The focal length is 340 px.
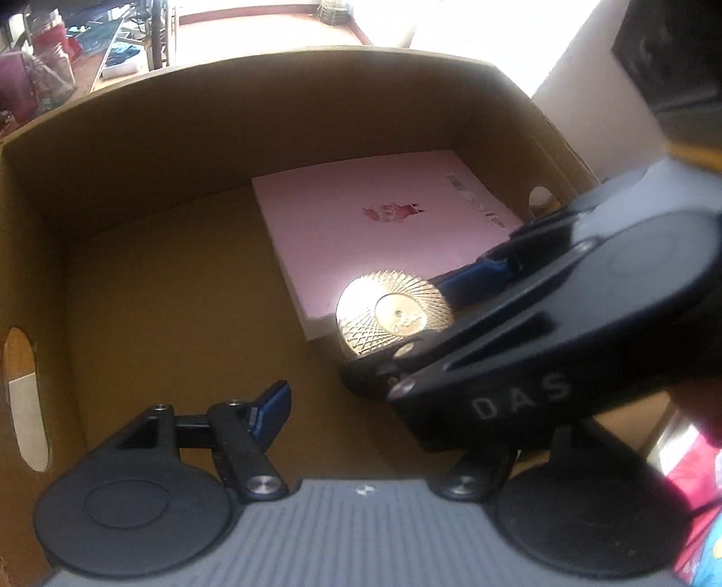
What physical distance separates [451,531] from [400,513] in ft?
0.04

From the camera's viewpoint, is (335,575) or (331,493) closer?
(335,575)

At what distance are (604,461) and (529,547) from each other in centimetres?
3.3

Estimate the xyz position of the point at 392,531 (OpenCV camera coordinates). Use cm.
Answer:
(0.5, 4.0, 4.9)

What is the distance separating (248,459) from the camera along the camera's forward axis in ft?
0.23

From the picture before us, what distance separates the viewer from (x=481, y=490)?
0.06 meters

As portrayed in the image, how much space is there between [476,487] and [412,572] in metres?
0.03

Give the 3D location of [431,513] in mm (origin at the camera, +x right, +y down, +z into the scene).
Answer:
(12, 39, 53)

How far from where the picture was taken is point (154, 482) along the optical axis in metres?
0.05

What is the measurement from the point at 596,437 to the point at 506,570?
0.05 metres

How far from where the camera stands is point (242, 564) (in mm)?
38

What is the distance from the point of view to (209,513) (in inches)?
1.87

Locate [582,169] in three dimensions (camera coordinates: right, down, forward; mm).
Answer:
(171, -109, 204)

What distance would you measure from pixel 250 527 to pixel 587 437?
85 millimetres

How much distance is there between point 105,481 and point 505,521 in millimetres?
82

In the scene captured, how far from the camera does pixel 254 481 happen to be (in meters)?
0.06

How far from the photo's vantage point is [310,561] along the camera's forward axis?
0.135 ft

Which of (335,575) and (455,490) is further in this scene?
(455,490)

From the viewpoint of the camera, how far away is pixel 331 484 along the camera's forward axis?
0.06 meters

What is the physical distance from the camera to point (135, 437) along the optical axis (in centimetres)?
7.0
